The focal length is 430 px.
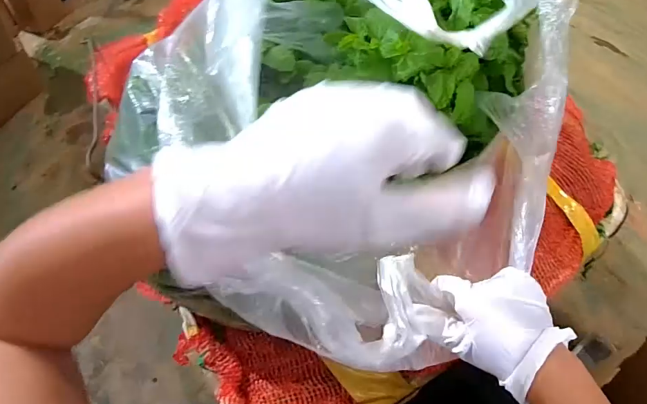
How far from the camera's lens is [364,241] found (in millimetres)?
181

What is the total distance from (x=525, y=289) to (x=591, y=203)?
11.48 inches

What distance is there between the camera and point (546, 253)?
45.3cm

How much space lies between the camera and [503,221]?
0.400 metres

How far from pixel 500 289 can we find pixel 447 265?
89 mm

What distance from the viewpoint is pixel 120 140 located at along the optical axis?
35.6 centimetres

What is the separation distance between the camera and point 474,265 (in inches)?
15.14

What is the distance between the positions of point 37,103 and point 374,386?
1599 mm

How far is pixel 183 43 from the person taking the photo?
1.180ft

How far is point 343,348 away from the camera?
27.2 centimetres

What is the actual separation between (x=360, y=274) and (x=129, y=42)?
84.4 cm

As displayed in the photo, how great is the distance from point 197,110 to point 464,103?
0.247m

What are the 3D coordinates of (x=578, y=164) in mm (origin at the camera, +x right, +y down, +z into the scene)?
(347, -50, 505)

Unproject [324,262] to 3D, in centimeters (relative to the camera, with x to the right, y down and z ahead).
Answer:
(0.1, 4.8, 33.5)

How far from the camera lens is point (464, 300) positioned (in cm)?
30.2

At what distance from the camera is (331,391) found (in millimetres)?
444

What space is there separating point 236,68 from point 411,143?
220mm

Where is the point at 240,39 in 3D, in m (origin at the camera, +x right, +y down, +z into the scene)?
(-0.077, -0.146, 0.360)
